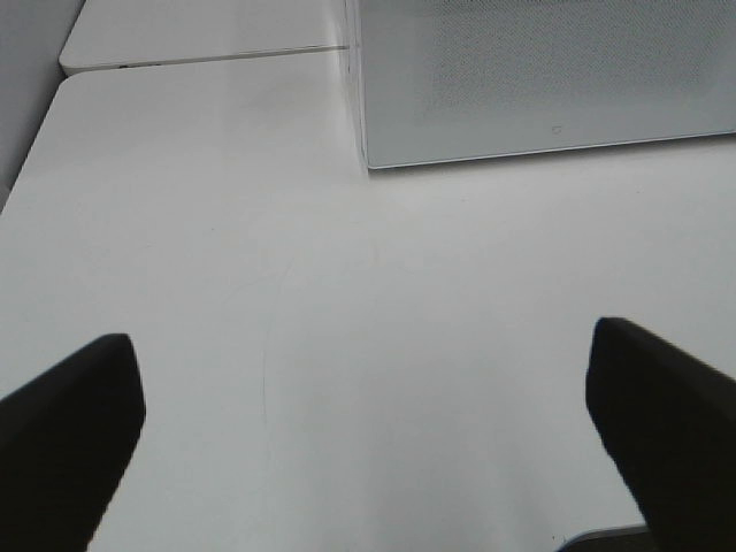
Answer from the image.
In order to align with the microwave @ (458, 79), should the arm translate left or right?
right
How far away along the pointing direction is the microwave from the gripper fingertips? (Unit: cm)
38.1
